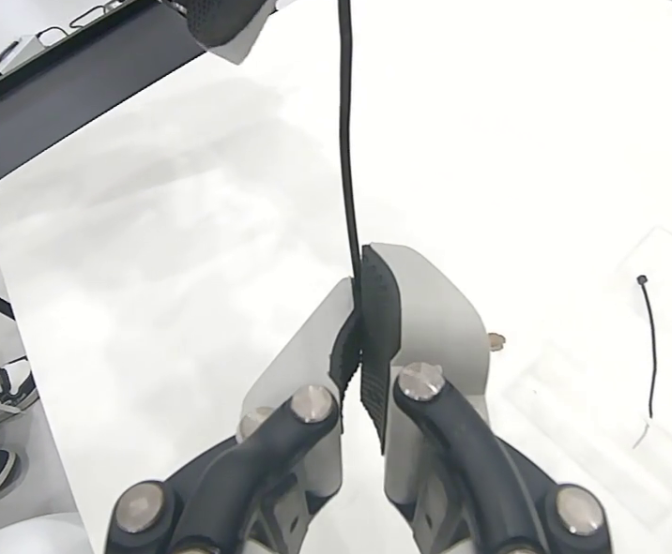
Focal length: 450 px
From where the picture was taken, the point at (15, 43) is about 1.44 meters away.
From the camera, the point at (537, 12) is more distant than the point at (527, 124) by 0.06 meters.
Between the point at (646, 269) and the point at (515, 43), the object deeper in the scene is the point at (515, 43).
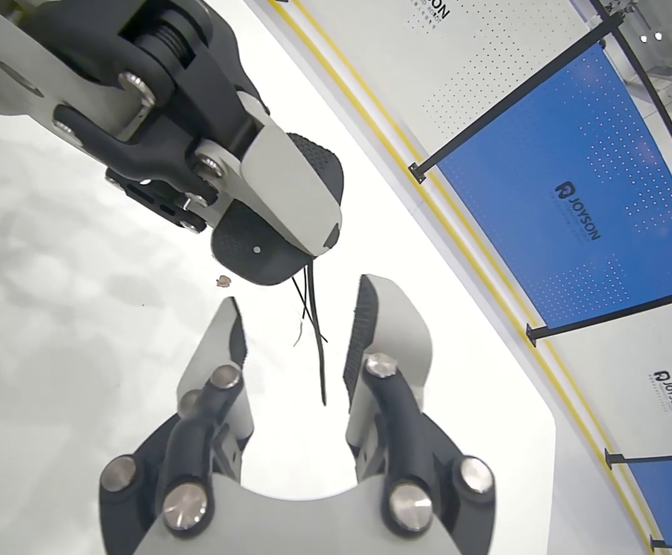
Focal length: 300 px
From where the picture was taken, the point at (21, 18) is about 0.06 meters away.
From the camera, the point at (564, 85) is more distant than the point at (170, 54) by 1.33 meters.
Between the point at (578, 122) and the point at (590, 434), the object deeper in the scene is the point at (590, 434).
